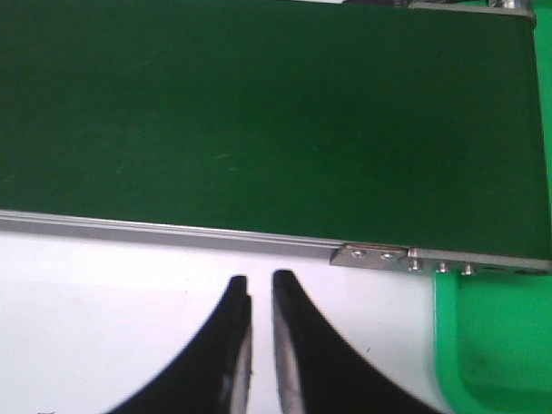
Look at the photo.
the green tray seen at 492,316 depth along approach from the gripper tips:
0.15 meters.
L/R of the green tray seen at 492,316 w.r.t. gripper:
Right.
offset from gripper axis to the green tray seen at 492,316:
Right 0.15 meters and down 0.11 meters.
